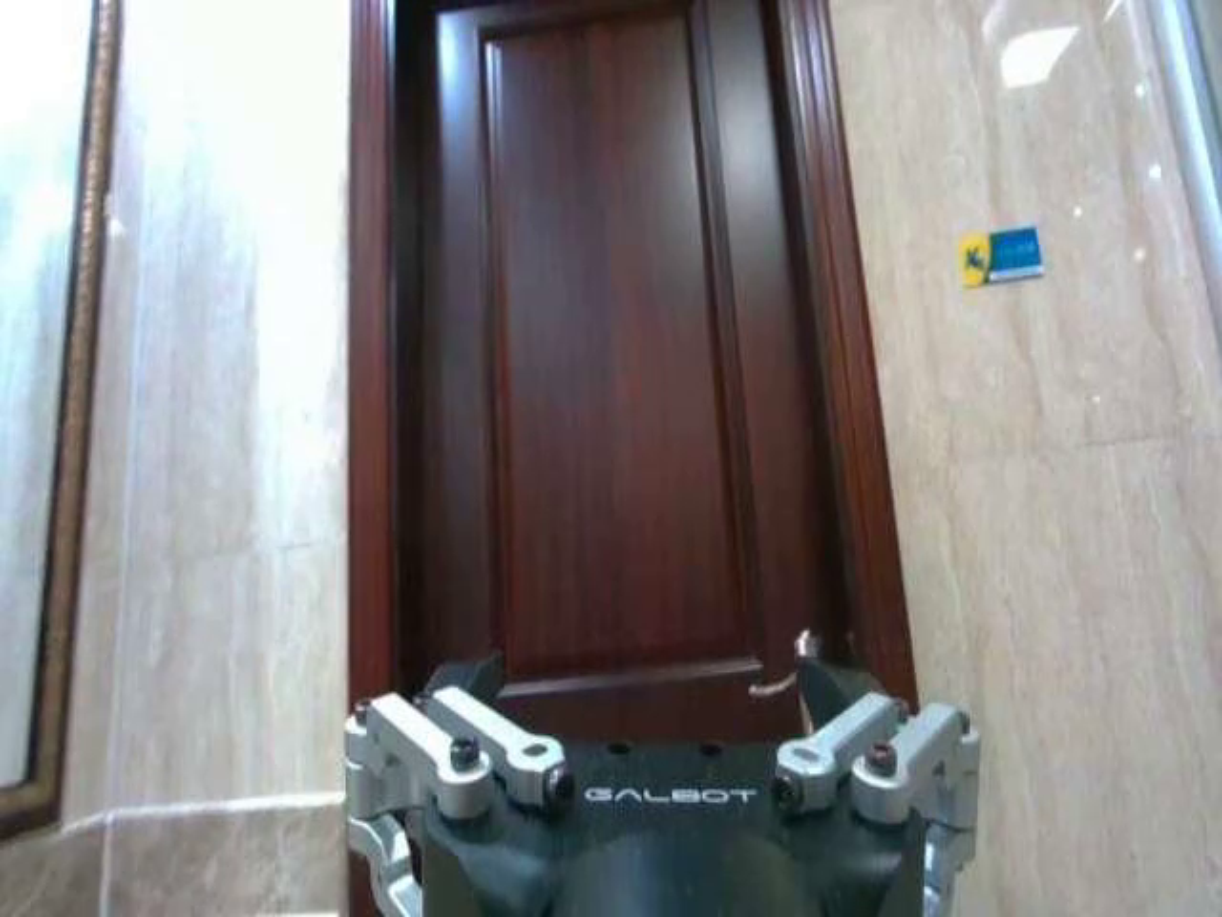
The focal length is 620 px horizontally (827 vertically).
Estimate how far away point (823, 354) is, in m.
0.98
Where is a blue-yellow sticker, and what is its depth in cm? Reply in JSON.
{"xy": [1003, 256], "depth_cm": 96.3}
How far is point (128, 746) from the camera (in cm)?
95.0
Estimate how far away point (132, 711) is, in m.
0.96
